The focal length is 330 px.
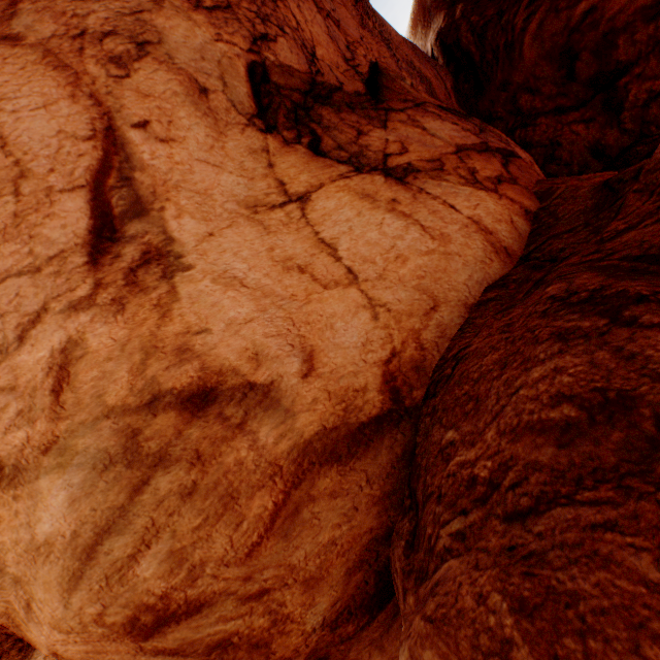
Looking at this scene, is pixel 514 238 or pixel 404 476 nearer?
pixel 404 476

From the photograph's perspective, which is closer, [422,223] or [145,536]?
[145,536]

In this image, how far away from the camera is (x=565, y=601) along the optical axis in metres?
1.67

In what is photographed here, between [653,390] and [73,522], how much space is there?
5.68m

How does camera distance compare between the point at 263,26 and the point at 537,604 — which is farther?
the point at 263,26

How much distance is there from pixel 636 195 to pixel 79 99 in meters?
6.70

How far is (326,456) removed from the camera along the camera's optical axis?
12.8ft

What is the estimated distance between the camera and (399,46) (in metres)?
10.4

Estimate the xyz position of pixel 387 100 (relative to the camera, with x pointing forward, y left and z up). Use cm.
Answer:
(702, -122, 488)

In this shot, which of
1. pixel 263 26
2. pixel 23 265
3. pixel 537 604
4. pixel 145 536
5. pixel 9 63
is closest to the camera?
pixel 537 604

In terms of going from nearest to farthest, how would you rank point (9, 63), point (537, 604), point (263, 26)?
point (537, 604), point (9, 63), point (263, 26)

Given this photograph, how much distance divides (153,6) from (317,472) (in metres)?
7.16

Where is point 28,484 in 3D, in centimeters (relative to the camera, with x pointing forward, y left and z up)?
(401, 366, -187)

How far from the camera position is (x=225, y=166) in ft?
16.1

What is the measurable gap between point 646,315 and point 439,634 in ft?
7.94

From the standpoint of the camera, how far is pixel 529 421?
7.68ft

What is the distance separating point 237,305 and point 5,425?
10.1 feet

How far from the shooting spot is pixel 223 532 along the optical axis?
375cm

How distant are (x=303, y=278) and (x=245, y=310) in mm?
862

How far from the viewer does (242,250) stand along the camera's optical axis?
14.4 feet

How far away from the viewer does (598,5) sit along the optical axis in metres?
10.2

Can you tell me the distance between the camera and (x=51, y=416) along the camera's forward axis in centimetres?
384

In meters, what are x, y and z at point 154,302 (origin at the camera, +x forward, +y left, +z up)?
(3.97, 2.11, 0.33)
